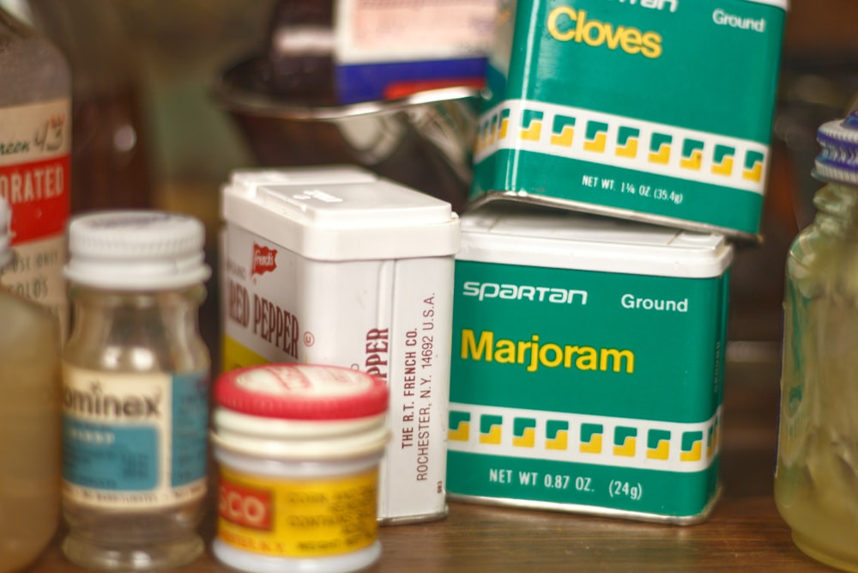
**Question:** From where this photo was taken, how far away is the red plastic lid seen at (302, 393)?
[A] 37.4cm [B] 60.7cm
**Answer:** A

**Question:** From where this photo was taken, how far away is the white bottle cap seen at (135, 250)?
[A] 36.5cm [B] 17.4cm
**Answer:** A

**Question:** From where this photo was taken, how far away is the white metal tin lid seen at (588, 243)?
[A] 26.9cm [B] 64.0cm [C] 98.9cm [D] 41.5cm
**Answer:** D

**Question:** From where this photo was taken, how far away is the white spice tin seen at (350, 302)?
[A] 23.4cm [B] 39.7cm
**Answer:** B

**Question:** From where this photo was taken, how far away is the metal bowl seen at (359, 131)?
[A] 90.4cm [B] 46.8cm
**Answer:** B

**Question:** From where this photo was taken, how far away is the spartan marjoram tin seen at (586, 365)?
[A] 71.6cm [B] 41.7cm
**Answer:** B

